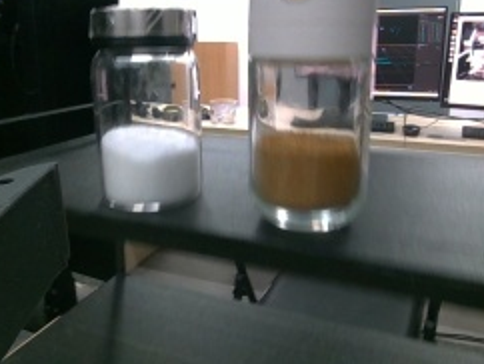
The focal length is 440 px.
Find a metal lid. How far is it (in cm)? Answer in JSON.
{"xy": [163, 25], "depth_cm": 37.5}
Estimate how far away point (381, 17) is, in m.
1.668
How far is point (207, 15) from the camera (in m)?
4.005
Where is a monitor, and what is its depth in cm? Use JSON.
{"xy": [411, 27], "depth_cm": 163.9}
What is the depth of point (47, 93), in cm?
154.6
